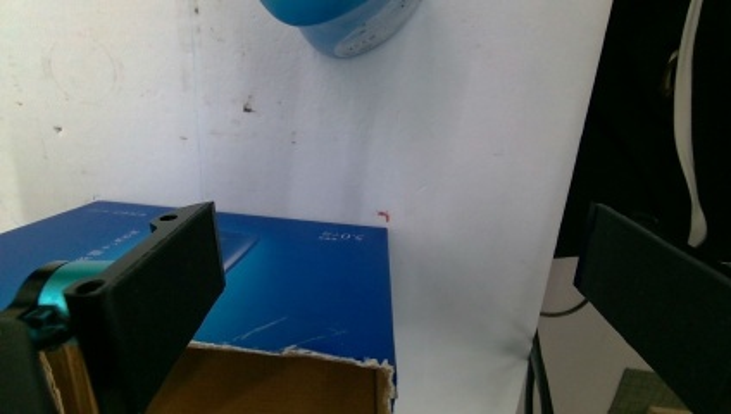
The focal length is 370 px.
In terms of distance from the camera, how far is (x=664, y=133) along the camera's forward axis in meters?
0.290

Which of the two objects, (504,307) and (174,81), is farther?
(504,307)

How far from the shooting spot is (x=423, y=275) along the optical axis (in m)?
0.321

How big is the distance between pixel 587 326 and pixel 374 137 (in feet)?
3.818

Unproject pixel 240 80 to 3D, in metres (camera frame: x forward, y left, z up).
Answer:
(0.281, 0.093, 0.095)

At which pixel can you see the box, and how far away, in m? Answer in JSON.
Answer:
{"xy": [293, 285], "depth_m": 0.205}

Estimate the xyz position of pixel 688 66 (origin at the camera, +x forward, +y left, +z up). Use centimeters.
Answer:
(27.6, -24.2, 10.4)

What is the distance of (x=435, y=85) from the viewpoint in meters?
0.279

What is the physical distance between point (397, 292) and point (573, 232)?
0.526 ft

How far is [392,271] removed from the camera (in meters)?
0.321

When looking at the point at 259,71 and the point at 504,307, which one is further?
the point at 504,307

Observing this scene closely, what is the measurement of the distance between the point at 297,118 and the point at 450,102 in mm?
118

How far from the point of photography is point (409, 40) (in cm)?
27.1

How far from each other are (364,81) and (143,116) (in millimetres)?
175

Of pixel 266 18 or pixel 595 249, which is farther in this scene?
pixel 266 18

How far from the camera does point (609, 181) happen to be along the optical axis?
0.304m

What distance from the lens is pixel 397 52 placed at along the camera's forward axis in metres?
0.274

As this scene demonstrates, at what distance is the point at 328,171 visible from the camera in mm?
299
